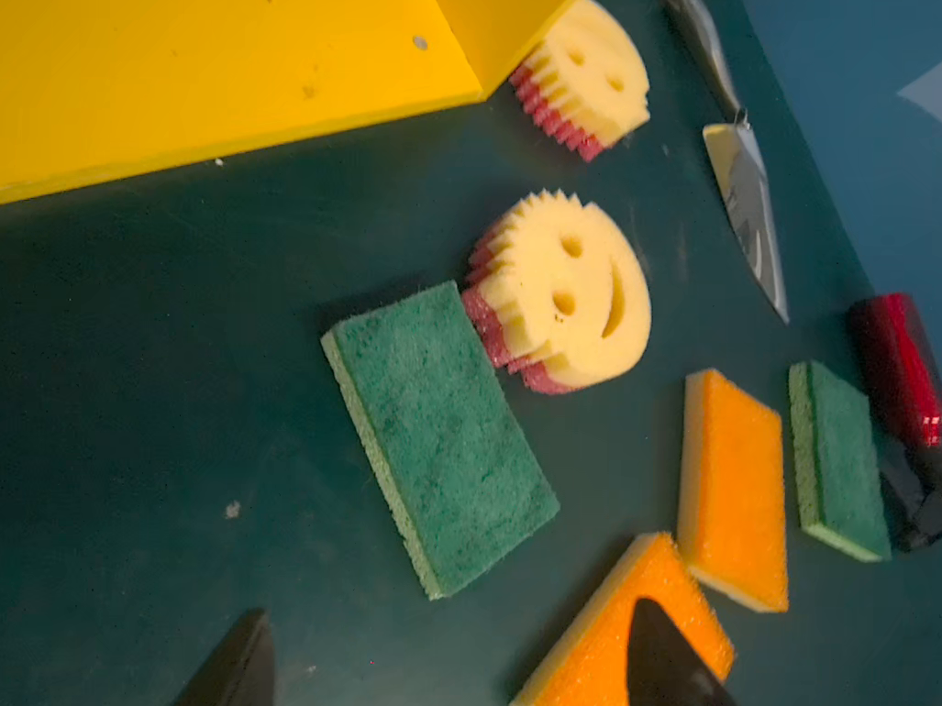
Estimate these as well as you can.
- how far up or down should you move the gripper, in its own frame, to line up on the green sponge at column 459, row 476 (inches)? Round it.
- The gripper should go 4 in down.
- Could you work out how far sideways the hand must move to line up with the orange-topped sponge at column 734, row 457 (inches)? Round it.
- Around 7 in to the right.
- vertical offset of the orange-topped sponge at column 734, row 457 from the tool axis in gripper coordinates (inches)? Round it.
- Shift 7 in down.
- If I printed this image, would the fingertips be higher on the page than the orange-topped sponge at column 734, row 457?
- No.
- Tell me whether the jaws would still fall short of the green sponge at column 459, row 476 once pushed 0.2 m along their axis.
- no
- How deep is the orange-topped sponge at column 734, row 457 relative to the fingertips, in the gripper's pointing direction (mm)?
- Roughly 225 mm ahead of the tips.
